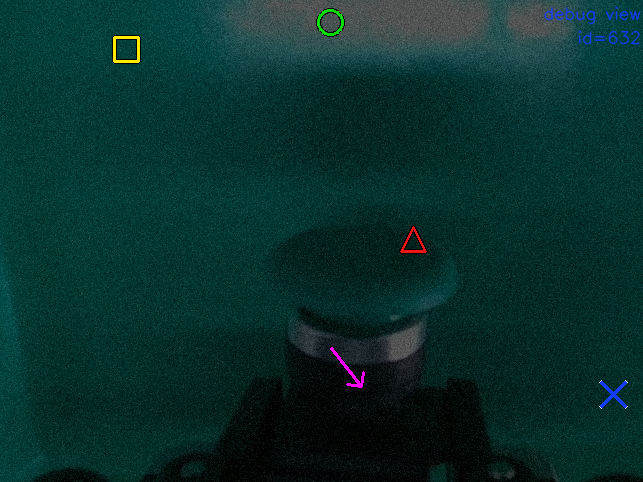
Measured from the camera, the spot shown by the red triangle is 0.148 m away.
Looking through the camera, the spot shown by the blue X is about 0.197 m away.
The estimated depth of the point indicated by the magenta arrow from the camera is 0.128 m.
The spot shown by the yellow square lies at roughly 0.187 m from the camera.
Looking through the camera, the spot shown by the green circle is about 0.179 m away.
